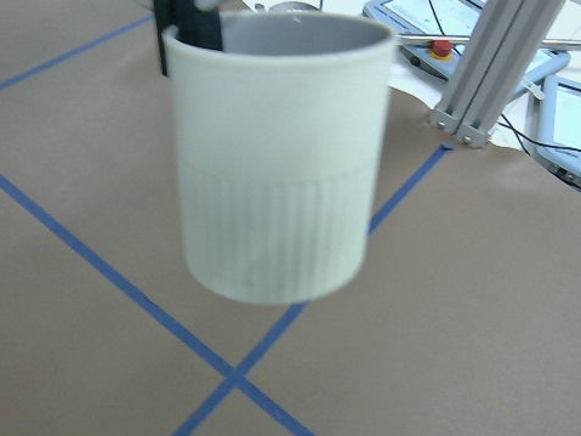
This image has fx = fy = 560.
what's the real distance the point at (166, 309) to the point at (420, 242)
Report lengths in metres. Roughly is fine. 0.24 metres
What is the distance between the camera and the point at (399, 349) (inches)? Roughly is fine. 18 inches
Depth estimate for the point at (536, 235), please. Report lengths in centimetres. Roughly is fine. 56 centimetres
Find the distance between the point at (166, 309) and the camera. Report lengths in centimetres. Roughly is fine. 44 centimetres
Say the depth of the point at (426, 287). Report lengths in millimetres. 497 millimetres
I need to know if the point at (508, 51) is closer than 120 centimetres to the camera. Yes
